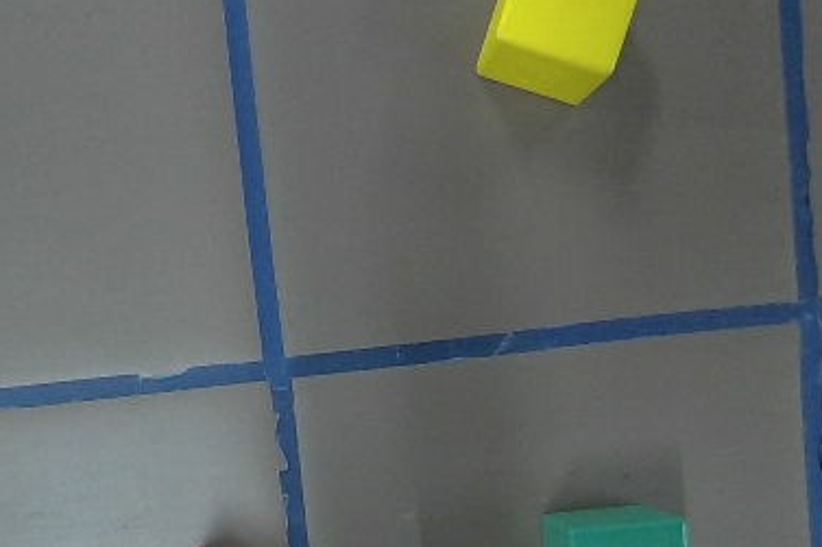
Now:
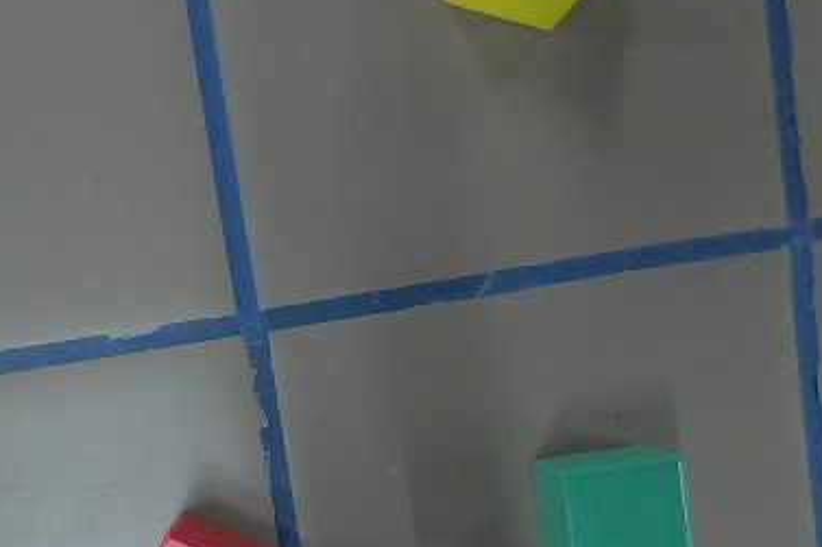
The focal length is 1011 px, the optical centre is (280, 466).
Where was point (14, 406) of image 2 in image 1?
[44, 438]
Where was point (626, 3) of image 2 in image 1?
[651, 82]
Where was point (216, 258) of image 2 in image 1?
[246, 306]
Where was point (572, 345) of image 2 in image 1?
[585, 406]
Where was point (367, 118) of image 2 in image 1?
[397, 180]
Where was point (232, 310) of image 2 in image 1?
[258, 356]
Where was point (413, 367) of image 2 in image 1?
[430, 419]
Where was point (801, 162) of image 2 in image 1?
[813, 241]
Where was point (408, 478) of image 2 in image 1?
[421, 526]
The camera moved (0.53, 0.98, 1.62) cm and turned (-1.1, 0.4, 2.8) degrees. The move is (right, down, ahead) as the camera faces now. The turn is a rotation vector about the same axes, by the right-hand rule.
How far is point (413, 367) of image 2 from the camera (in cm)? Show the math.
Same point in image 1: (430, 419)
Lens distortion: small
With the camera's turn undone = (430, 419) rotated by (1.1, -0.4, -2.8) degrees = (420, 392)
Parallax in y = 392 − 367 = 25 px
Pixels from centre = 392 − 466 = -74 px
Depth = (focal length × move down − pixels from centre × move ahead) ÷ parallax = (1011 × 0.98 − (-74) × 1.62) ÷ 25 = (990.78 − (-119.88)) ÷ 25 = 1110.66 ÷ 25 = 44.4 cm
